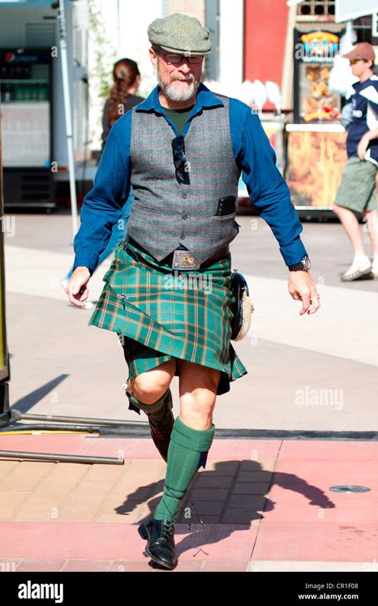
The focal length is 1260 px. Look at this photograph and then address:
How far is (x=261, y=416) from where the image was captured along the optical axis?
664cm

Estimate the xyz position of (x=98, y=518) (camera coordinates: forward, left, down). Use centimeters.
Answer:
(495, 36, 85)

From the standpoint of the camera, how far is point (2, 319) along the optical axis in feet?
20.6

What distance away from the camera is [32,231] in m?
15.9

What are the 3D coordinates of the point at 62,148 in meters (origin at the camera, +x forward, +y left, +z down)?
(18.28, 1.84, -2.25)

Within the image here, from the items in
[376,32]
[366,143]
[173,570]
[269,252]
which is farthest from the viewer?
[376,32]

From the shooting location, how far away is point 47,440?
6.12 meters

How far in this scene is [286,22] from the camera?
64.5 feet

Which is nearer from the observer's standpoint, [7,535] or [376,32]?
[7,535]

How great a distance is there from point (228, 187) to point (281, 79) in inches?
614

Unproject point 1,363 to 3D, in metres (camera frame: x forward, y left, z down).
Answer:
(6.28, 0.94, 0.30)

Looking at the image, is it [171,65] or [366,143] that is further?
[366,143]

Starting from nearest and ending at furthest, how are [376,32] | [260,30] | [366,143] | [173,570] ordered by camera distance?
[173,570] < [366,143] < [376,32] < [260,30]

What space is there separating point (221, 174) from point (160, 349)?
0.66 meters

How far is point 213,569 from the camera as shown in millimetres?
4308

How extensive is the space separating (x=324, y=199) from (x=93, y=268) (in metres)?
11.8

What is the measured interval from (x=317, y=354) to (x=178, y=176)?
3980mm

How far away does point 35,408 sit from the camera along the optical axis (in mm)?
6851

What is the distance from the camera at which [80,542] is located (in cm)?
464

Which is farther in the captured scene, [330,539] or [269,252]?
[269,252]

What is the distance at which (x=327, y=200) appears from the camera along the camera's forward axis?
15978 millimetres

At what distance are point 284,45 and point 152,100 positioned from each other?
623 inches

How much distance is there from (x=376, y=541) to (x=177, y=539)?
74 cm
